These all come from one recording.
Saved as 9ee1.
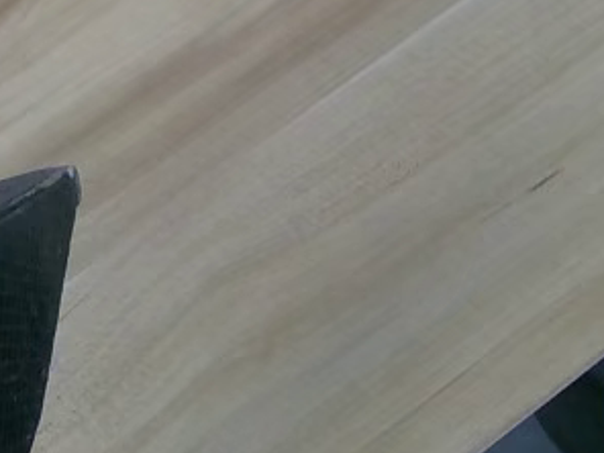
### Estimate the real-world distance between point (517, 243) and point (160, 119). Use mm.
106

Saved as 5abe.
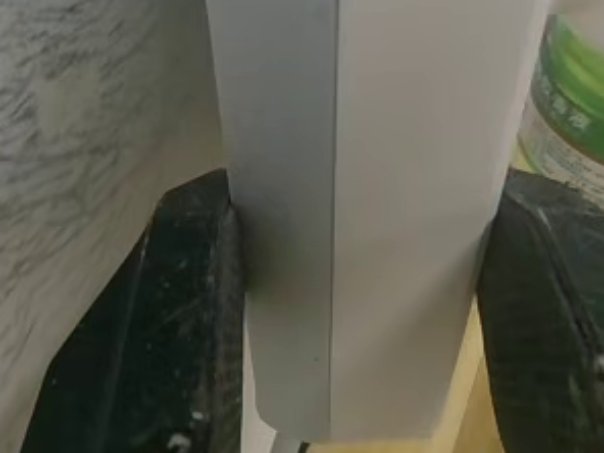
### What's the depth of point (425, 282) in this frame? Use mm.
90

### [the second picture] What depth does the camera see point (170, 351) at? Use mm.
66

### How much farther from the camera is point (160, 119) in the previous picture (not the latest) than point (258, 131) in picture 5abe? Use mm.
159

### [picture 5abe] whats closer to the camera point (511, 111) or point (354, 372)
point (511, 111)

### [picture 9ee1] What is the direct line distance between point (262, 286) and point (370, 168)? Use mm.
44

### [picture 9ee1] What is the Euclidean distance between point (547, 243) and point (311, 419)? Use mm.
76

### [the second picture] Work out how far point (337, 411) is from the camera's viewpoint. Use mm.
112

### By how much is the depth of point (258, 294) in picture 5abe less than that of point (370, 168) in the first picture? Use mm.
132

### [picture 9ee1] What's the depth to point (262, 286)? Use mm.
222

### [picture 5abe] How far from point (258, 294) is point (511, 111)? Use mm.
36

